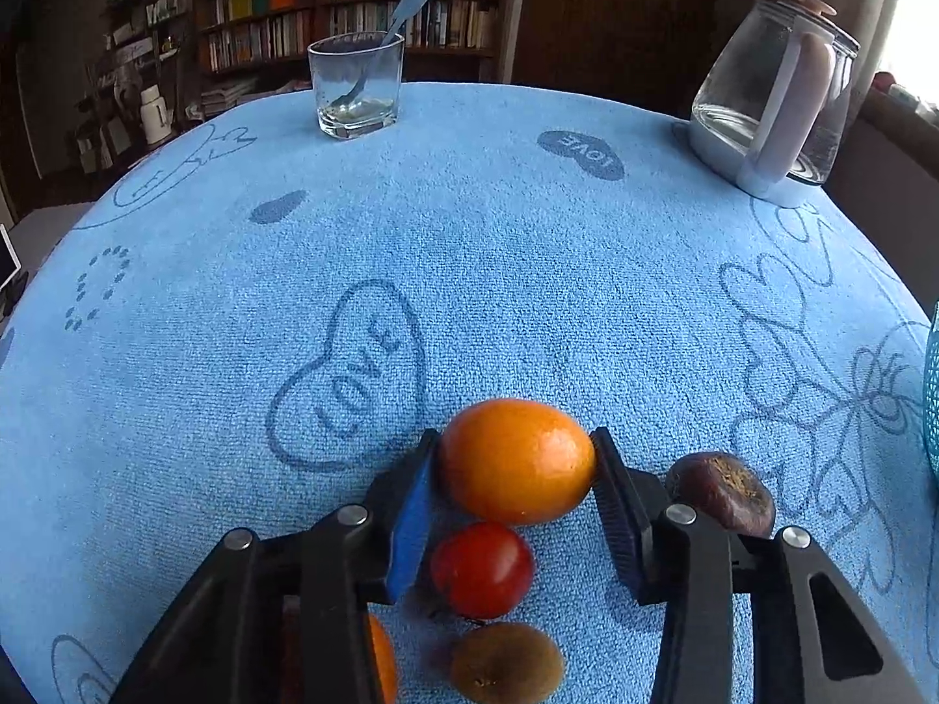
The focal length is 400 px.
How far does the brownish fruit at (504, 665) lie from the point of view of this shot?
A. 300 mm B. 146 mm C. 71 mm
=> C. 71 mm
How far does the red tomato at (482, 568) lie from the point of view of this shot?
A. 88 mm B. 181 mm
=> A. 88 mm
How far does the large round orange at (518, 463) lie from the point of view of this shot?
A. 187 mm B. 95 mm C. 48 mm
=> B. 95 mm
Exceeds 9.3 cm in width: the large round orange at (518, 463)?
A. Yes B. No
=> B. No
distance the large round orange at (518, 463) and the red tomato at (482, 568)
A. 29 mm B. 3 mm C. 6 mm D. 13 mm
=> A. 29 mm
